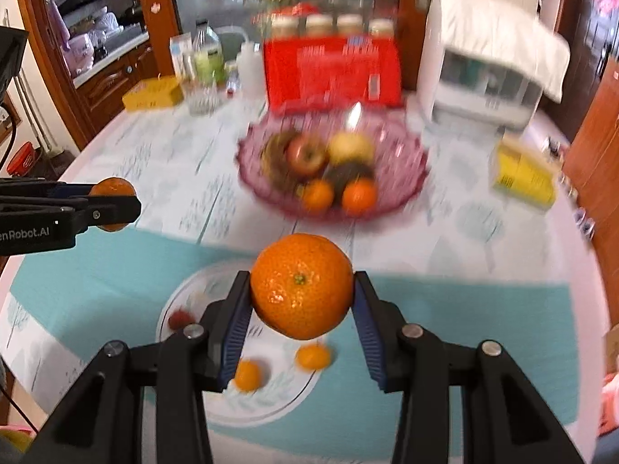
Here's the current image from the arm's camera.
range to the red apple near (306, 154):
395 mm
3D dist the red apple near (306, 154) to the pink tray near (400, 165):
142 mm
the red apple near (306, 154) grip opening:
61 mm
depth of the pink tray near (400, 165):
399 mm
